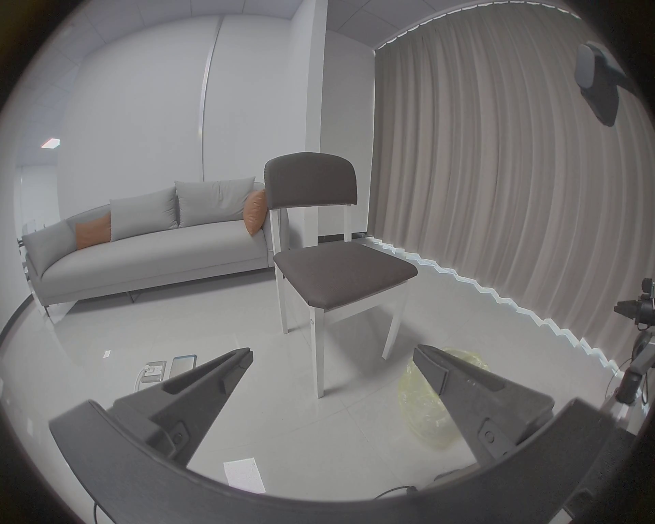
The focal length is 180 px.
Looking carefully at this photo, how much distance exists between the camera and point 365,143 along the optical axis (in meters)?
2.018

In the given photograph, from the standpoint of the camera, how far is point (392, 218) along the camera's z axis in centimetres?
205.4

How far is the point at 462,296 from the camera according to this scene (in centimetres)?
114.3

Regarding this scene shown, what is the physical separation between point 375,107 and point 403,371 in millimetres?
2839

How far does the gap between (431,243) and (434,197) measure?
0.465 m

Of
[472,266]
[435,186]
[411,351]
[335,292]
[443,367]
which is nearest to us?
[443,367]

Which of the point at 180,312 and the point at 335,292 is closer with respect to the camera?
the point at 335,292

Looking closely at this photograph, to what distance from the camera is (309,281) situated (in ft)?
1.453

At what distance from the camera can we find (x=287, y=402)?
0.518m

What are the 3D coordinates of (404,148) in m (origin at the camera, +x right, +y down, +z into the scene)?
(0.852, -1.288, 1.678)

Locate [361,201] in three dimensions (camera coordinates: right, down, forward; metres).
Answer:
(0.445, -0.831, 2.299)

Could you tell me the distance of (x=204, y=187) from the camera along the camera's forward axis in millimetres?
1223

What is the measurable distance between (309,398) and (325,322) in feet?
1.203

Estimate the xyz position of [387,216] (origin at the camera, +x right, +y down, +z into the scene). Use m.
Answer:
(0.732, -0.587, 2.101)

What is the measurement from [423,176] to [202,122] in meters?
2.256

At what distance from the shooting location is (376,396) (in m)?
0.543

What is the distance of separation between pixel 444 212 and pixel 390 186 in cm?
74.4

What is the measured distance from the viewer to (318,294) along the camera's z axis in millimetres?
395

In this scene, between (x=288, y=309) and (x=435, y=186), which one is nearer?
(x=288, y=309)

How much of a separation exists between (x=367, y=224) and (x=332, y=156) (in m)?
1.910

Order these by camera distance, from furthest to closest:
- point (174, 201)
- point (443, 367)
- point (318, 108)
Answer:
point (174, 201) → point (318, 108) → point (443, 367)

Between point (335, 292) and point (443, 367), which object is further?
point (335, 292)

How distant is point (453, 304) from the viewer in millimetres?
1058
